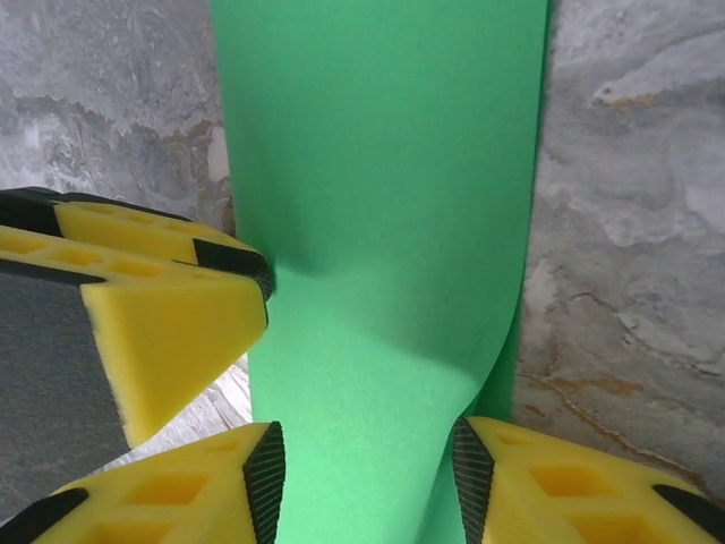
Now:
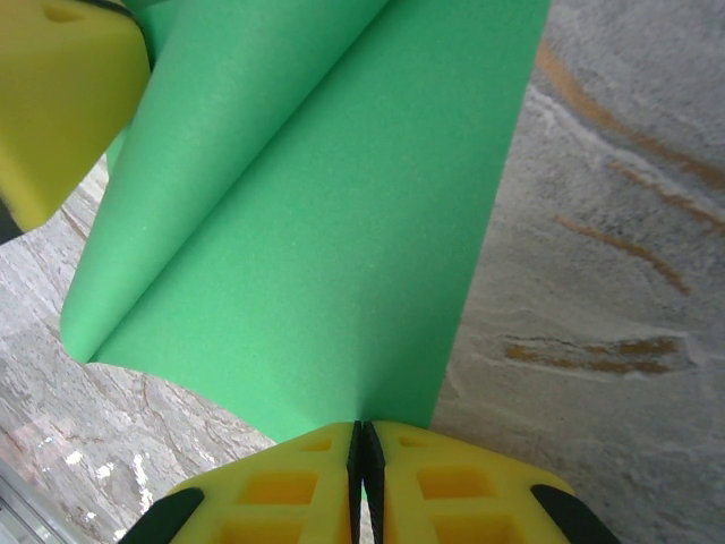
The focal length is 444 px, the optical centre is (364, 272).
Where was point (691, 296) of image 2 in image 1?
out of view
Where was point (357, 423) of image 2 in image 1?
on the gripper
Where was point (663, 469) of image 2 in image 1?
out of view
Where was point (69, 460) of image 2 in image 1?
out of view
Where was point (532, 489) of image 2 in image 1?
on the gripper
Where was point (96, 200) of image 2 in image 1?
[245, 419]
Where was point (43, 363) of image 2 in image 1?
hidden
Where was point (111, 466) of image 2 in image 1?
out of view
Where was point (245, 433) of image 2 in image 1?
out of view
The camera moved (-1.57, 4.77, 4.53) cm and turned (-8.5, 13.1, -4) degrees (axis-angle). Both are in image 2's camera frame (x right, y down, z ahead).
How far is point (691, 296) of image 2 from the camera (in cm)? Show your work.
Match in image 1: out of view, so can't triangulate
Estimated depth ≈ 5.5 cm
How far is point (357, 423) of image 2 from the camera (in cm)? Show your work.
Match in image 1: it moves with the camera, so can't triangulate
Estimated depth ≈ 8.6 cm
